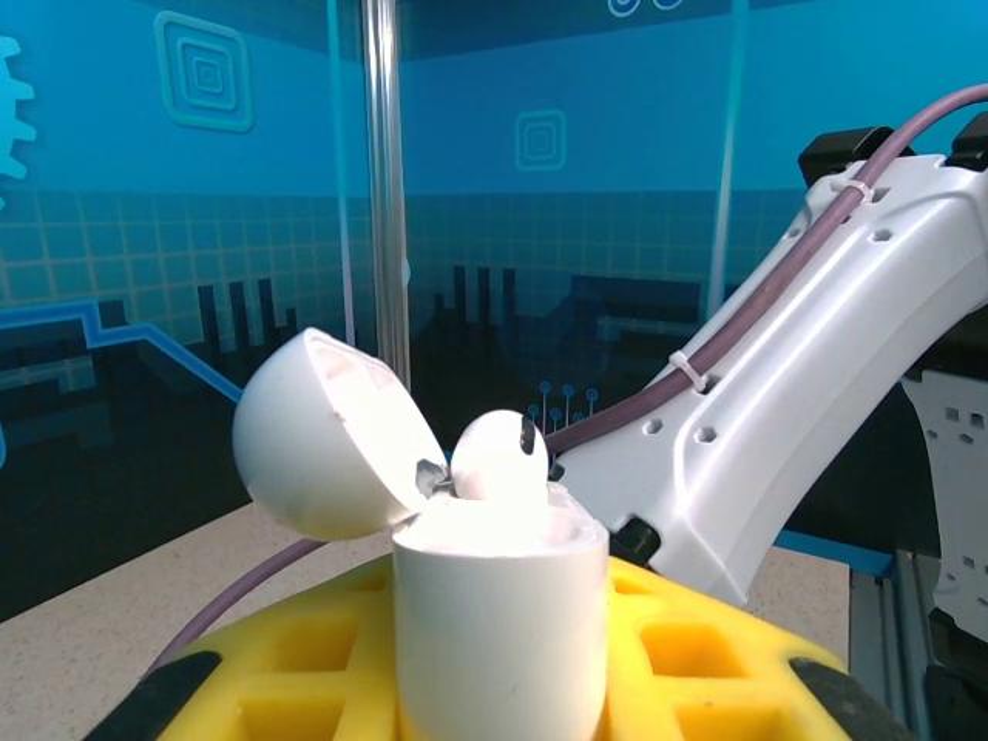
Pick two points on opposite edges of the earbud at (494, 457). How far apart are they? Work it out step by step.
Actual size ~ 1.3 cm
Opposite edges: (453, 457), (547, 457)
Apparent size = 547 - 453 = 94 px
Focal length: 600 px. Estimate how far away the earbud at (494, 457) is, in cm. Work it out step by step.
Distance = focal length * actual size / apparent size = 600 * 1.3 / 94 = 8.3 cm
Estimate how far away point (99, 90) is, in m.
0.60
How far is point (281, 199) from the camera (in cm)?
80.0
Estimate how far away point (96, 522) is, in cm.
64.2
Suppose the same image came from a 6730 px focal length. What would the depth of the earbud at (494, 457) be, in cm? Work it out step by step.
Distance = focal length * actual size / apparent size = 6730 * 1.3 / 94 = 93.1 cm
